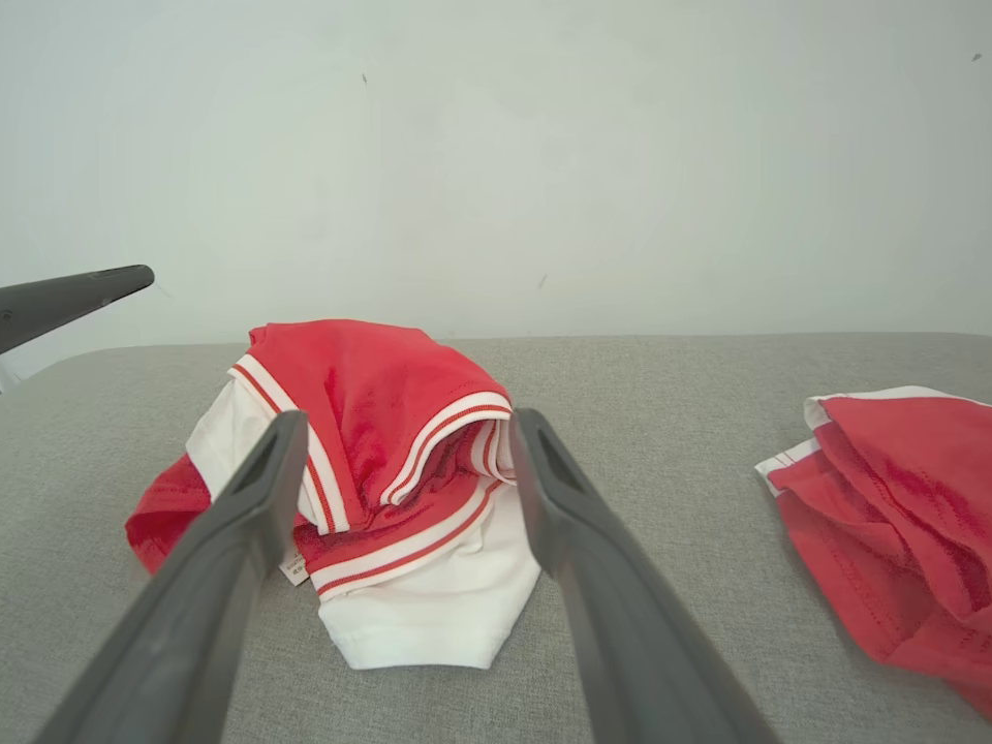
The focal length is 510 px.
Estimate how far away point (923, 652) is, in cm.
16.8
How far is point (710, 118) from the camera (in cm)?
46.9
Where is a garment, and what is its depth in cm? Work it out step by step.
Location: (373, 393)
Edges: (314, 589), (434, 340)
Apparent span = √((434 - 314)² + (589 - 340)²) = 276 px
Real span ≈ 13.9 cm
Depth = focal length × real span / apparent span = 510 × 13.9 / 276 = 25.7 cm
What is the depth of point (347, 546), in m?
0.258
